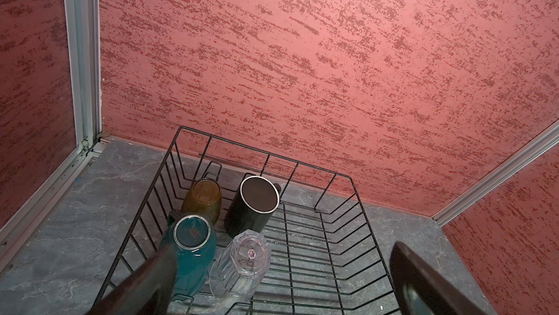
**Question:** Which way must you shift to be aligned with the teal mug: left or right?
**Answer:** Left.

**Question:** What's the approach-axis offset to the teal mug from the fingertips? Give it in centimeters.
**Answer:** 11.9 cm.

